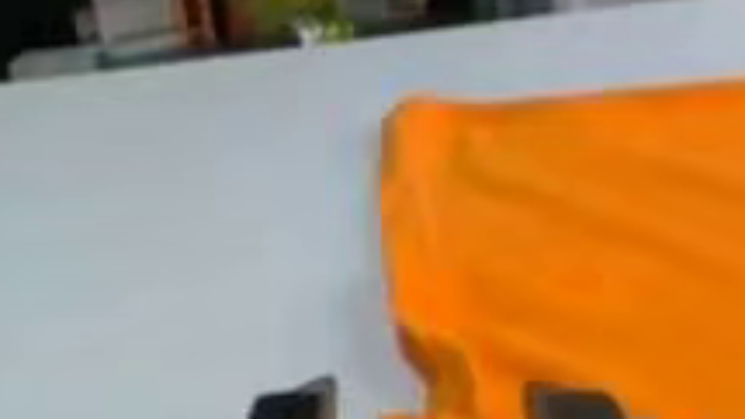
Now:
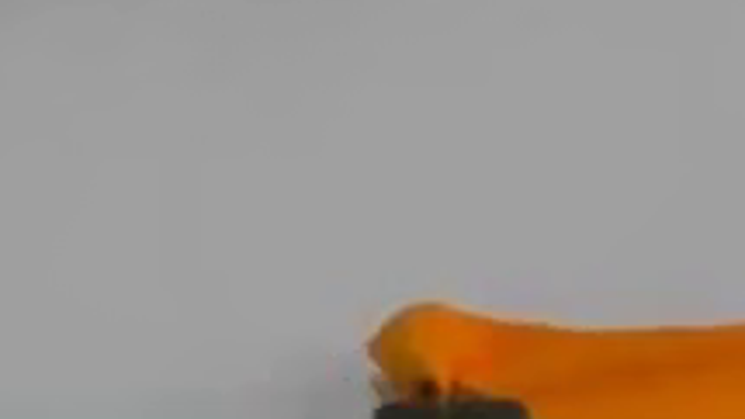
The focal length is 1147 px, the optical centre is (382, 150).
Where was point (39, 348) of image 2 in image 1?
[237, 301]
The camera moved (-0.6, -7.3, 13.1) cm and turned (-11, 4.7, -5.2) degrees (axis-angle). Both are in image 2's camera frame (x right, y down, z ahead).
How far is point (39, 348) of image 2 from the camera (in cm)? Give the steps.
In image 1: (237, 301)
Lens distortion: small
Corrected for the turn = (237, 301) rotated by (11, -4.7, 5.2) degrees = (138, 62)
Parallax in y = 62 - 348 = -286 px
Pixels from centre = 62 - 150 = -88 px
Depth = (focal length × move down - pixels from centre × move ahead) / parallax = (1147 × (-7.3) - (-88) × 13.1) / (-286) = (-8373.1 - (-1152.8)) / (-286) = -7220.3 / (-286) = 25.2 cm
